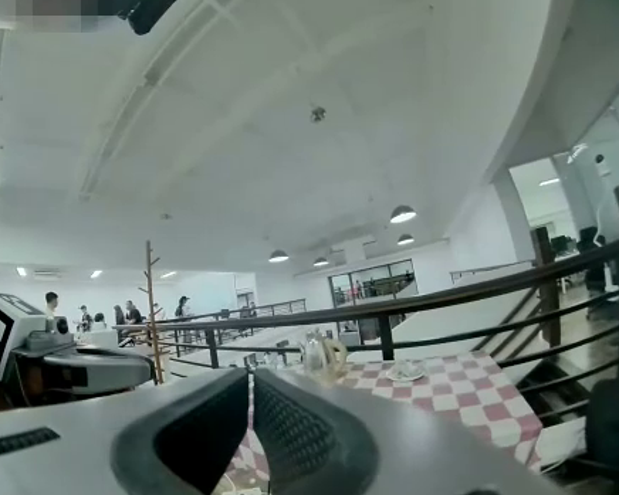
Operator: need distance the saucer seen at (409,370) to the kettle seen at (327,356)
A rough figure will do.
Robot: approx. 1 foot
Operator: Going by depth from the camera, is the kettle seen at (327,356) the nearer one relative to the surface at (225,117)? Yes or no?
Robot: yes
Operator: Where along the depth axis is the surface at (382,136), counting from the camera? A rough figure will do.
Robot: approx. 12 feet
